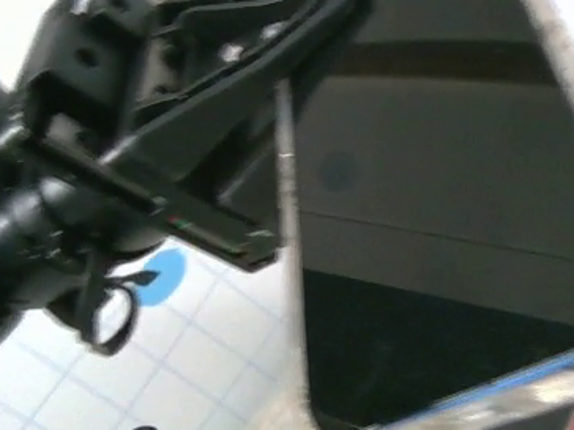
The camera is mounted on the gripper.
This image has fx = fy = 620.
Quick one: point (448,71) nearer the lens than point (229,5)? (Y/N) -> Y
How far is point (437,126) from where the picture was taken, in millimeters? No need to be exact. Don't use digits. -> one hundred twenty-nine millimetres
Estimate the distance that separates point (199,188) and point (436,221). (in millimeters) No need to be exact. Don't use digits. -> one hundred three millimetres
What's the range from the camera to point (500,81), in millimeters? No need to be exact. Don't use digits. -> one hundred twenty millimetres
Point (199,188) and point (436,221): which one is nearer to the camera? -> point (436,221)
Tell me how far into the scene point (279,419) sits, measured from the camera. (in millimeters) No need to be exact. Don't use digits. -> seven hundred four millimetres
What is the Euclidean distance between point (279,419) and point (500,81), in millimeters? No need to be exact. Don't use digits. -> six hundred forty-two millimetres
